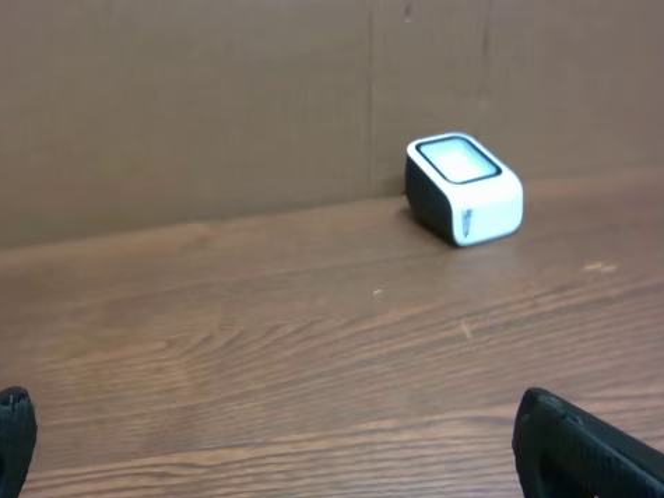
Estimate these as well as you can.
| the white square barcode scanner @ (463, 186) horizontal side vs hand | right |
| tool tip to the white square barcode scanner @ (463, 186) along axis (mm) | 390 |
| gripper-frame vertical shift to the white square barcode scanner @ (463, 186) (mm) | 75 down |
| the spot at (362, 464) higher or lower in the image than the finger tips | lower |
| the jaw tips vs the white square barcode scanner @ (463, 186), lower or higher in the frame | lower |
